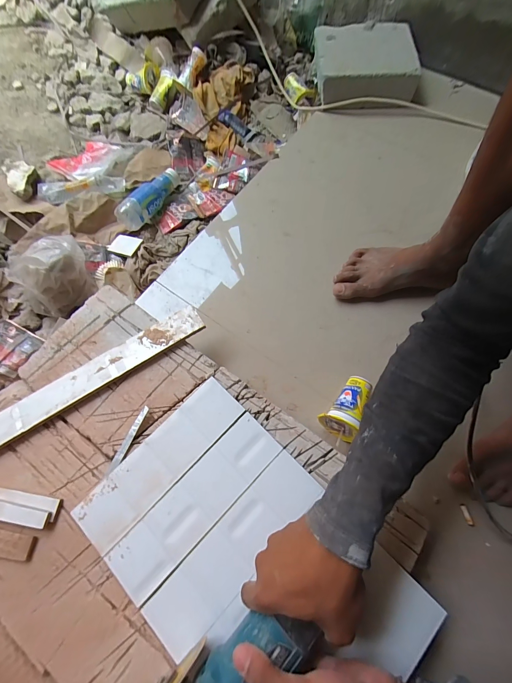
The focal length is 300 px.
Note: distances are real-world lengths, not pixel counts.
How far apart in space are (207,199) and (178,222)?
10.2 centimetres

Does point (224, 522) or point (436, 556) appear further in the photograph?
point (436, 556)

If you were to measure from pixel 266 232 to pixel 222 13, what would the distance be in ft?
1.899

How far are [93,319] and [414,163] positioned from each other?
0.760 metres

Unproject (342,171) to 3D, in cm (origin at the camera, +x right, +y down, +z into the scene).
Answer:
(20.2, -39.6, 68.9)

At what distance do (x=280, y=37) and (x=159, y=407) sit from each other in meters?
1.057

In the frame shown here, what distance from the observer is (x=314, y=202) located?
0.666 metres

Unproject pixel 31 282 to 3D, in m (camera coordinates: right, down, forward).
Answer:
(-0.411, -0.108, 0.542)

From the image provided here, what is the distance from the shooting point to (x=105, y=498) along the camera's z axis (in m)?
0.386

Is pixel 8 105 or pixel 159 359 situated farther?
pixel 8 105

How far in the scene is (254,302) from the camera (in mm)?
575

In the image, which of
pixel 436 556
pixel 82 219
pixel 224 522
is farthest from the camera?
pixel 82 219

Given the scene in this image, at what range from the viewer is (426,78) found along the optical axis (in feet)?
2.274

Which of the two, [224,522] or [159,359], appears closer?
[224,522]

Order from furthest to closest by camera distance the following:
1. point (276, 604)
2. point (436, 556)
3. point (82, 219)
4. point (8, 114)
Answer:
point (8, 114)
point (82, 219)
point (436, 556)
point (276, 604)

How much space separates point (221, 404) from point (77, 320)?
0.280m

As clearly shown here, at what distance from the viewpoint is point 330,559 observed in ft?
0.827

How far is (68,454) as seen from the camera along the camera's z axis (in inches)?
16.44

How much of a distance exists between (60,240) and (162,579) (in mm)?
595

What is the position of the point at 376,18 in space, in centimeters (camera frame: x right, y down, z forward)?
(30.0, -80.3, 73.7)

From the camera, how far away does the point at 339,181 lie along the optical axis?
0.681m

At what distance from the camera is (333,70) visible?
671 millimetres

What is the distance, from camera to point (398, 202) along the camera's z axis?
2.214 feet
